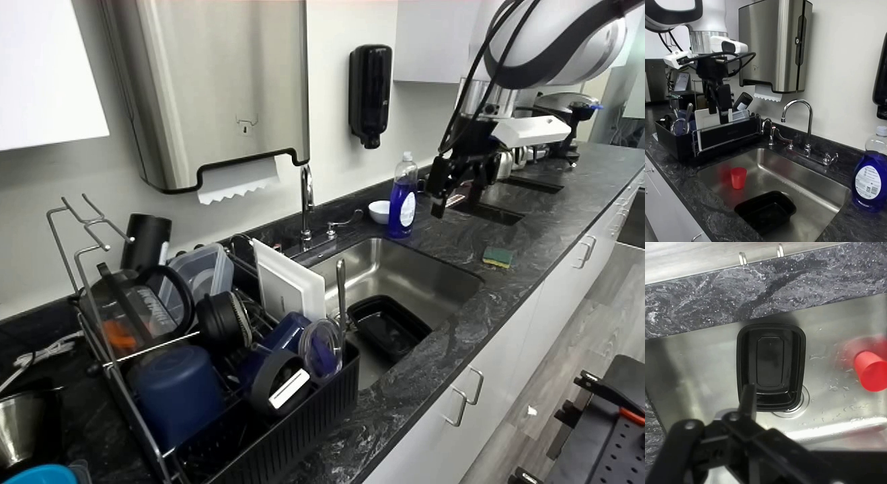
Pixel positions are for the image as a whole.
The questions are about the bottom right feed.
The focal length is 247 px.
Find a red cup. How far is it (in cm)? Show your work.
Pixel: (874, 371)
Edge pixels: (863, 387), (880, 357)
Span in the image = sqrt((880 - 863)^2 + (387 - 357)^2) = 34 px
Physical span: about 7.3 cm
Depth = focal length * physical span / span in the image = 247 * 7.3 / 34 = 53.0 cm
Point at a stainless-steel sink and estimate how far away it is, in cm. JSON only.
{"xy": [705, 373], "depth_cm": 61.2}
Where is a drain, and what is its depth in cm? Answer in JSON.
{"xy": [805, 404], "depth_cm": 66.4}
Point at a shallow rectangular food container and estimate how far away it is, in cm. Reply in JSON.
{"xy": [771, 359], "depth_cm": 60.4}
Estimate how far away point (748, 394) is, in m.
0.141
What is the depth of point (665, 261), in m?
0.418
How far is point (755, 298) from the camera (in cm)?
40.7
